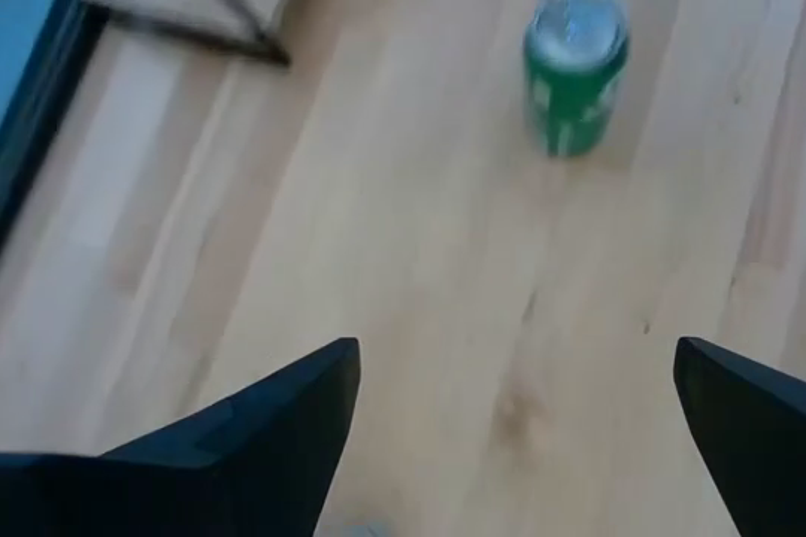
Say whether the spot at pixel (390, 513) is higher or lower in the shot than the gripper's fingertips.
Lower.
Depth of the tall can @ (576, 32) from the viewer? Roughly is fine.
280 mm.
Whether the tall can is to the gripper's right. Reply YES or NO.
YES.
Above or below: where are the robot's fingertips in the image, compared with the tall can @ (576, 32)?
Below.
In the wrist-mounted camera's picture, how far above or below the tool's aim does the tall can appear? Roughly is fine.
Up by 92 mm.
